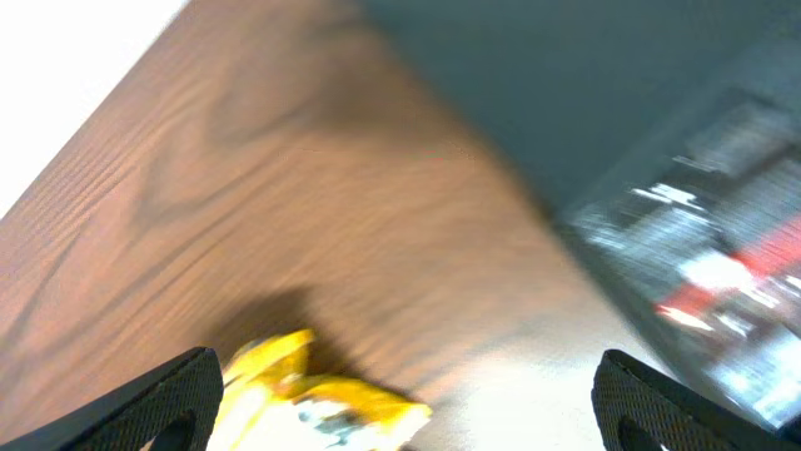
<question>How far does the arm still need to advance before the fingertips are even with the container located at (x=563, y=100)?</question>
<answer>Approx. 18.3 centimetres.</answer>
<question>Determine the axial distance between the fingertips and the yellow packet located at (x=313, y=399).</question>
<answer>Approx. 10.4 centimetres.</answer>
<question>What planar move lines the claw up with the container located at (x=563, y=100), no forward motion?</question>
<answer>Right: 9.7 centimetres / up: 3.2 centimetres.</answer>
